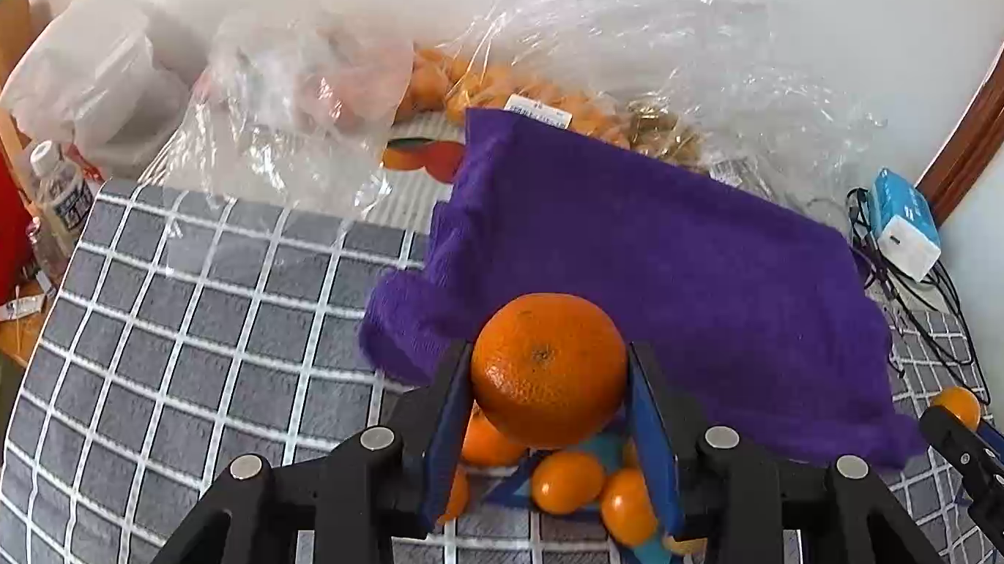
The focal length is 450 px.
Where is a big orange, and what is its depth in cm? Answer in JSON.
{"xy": [548, 369], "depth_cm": 10.0}
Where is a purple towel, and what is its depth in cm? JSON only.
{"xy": [752, 306], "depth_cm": 31.6}
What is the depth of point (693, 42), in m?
0.38
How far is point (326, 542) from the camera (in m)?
0.05
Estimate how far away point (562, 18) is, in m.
0.36
